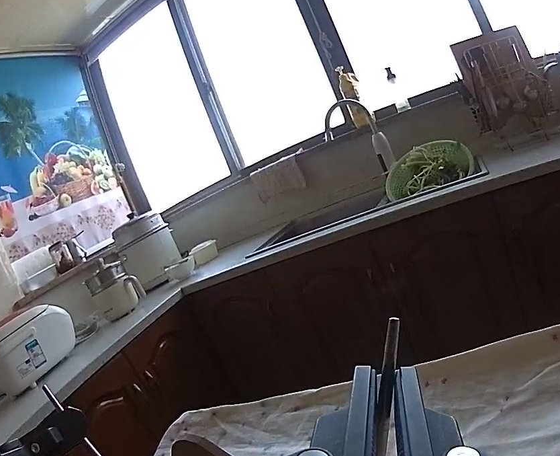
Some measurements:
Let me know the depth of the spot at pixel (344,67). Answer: 169.6 cm
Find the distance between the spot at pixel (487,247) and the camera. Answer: 99.5 cm
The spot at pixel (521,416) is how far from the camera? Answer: 27.2 cm
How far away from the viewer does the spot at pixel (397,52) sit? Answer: 160.3 cm
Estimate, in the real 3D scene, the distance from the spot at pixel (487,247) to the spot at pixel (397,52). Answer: 100.9 cm
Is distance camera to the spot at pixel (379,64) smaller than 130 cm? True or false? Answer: false
